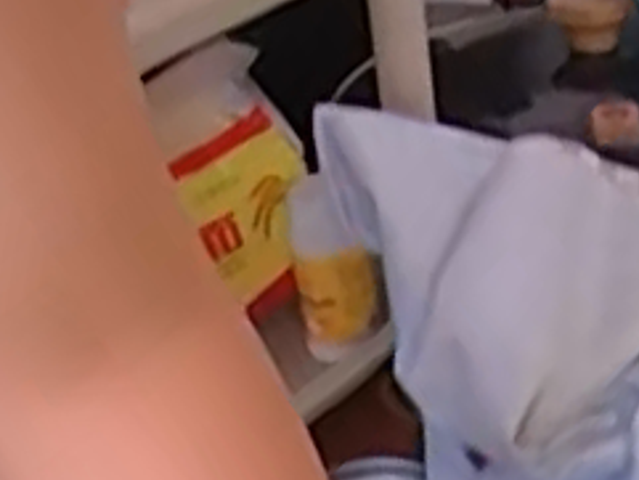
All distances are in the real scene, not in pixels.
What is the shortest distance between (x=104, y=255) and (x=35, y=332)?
0.087ft

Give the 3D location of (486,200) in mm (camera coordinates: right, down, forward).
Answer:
(70, -17, 643)

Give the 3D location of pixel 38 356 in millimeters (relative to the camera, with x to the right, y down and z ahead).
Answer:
(-68, 28, 368)

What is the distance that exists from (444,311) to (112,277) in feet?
0.876

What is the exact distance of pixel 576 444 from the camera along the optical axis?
24.47 inches

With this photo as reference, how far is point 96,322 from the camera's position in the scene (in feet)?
1.197

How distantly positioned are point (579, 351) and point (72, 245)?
0.303 m

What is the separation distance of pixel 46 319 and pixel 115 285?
0.018 meters

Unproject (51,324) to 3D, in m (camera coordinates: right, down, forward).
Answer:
(-0.064, 0.020, 0.363)

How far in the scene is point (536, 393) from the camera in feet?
1.914

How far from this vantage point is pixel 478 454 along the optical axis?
63.3 cm

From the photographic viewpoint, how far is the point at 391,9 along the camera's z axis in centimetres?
74.7

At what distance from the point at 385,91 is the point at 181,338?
0.400m

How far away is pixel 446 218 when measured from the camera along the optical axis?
63.8cm

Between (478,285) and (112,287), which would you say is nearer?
(112,287)

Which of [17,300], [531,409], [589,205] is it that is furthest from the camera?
[589,205]

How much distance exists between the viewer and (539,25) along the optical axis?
3.865 feet

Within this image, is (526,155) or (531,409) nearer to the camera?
(531,409)

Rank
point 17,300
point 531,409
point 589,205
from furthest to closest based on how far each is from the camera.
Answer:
point 589,205
point 531,409
point 17,300

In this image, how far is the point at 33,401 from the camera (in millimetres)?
377

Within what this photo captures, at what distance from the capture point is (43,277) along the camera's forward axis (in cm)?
35.3

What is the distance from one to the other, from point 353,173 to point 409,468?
0.441ft

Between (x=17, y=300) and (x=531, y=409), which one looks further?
(x=531, y=409)
